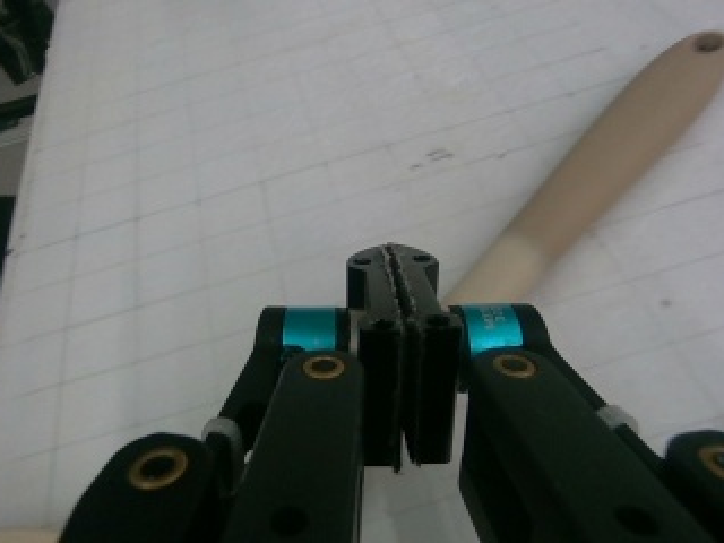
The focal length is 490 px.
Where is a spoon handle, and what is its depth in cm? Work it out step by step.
Pixel: (605, 145)
Endpoints: (568, 152), (619, 200)
Size in the image = √((619 - 568)² + (200 - 152)²) = 70 px
Real size ≈ 2.1 cm
Depth = focal length · real size / size in the image = 490 · 2.1 / 70 = 14.7 cm
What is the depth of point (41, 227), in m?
0.185
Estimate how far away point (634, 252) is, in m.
0.137
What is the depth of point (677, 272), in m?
0.132
